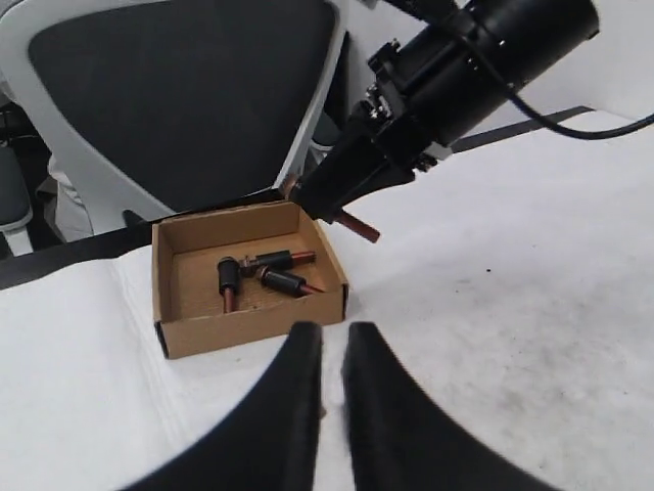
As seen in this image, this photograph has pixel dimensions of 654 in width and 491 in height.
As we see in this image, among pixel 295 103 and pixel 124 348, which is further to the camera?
pixel 295 103

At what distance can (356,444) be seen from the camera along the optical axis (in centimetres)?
10.1

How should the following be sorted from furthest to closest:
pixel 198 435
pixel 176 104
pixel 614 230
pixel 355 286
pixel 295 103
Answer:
1. pixel 295 103
2. pixel 176 104
3. pixel 614 230
4. pixel 355 286
5. pixel 198 435

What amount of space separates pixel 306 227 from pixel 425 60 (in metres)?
0.273

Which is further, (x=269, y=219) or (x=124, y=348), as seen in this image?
(x=269, y=219)

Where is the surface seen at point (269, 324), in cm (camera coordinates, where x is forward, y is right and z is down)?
(40.8, -4.7, 8.2)

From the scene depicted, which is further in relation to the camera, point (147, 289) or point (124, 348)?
point (147, 289)

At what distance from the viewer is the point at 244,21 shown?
0.701 m

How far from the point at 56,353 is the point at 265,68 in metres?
0.505

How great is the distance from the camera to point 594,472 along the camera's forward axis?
312 millimetres

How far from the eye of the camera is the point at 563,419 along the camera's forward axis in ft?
1.128

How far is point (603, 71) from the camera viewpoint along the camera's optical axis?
84.2 centimetres

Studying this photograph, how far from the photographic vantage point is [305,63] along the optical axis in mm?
805

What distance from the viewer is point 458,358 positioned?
0.392m

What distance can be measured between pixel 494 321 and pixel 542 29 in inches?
9.89

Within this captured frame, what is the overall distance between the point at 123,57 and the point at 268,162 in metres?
0.291

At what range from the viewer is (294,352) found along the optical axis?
0.098 m

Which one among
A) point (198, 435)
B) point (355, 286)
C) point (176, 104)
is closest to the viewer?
point (198, 435)

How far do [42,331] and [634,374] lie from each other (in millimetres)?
471

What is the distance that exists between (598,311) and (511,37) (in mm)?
280

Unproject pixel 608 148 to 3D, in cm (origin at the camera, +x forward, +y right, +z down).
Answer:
(71.1, 39.2, -10.4)

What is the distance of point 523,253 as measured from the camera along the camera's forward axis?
20.02 inches

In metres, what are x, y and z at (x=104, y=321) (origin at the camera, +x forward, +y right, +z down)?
(0.439, -0.193, 0.085)
